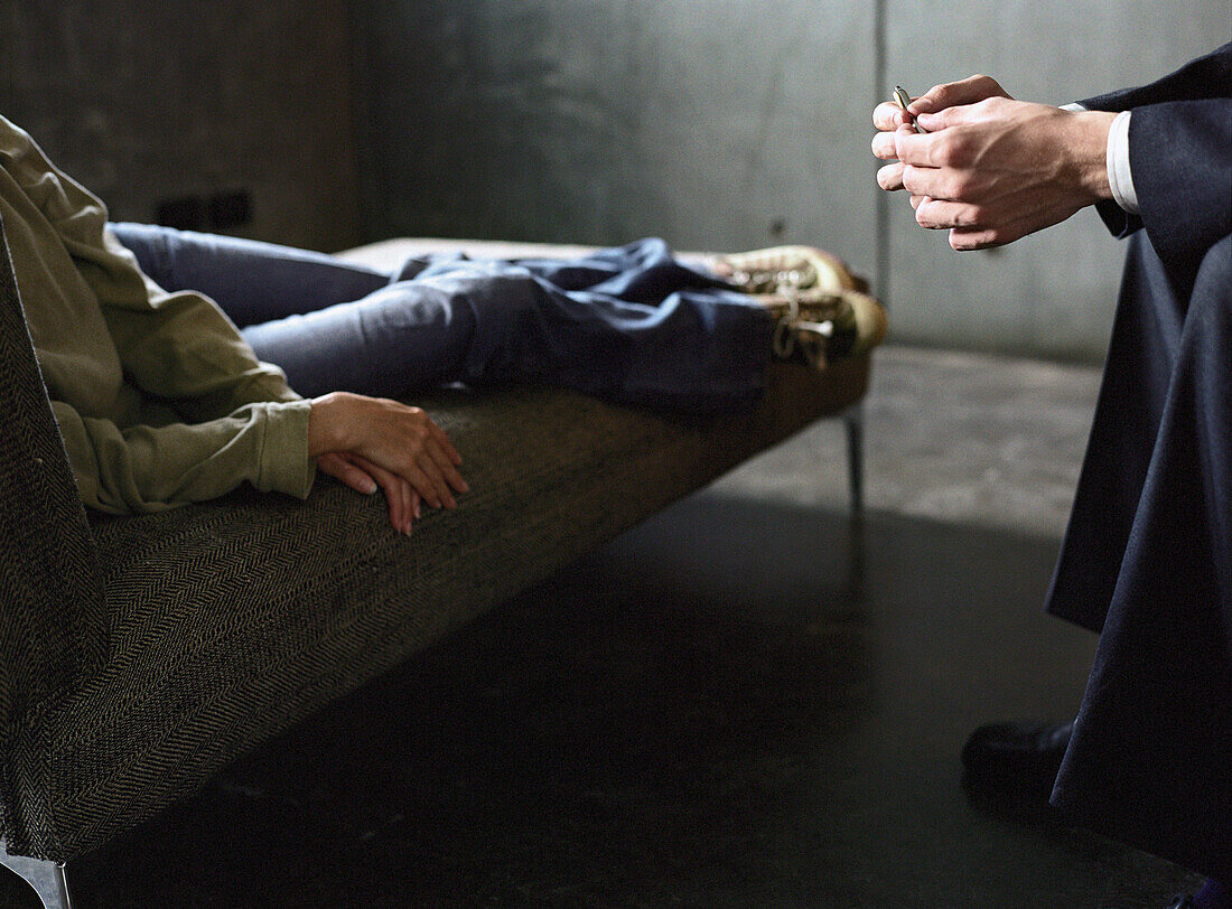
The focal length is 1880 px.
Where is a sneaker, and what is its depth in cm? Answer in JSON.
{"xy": [785, 271], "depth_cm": 254.9}
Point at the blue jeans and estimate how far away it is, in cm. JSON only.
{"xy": [477, 318], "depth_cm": 207.5}
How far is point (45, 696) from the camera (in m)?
1.56
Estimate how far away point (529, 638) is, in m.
2.31
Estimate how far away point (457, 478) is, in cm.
190.3
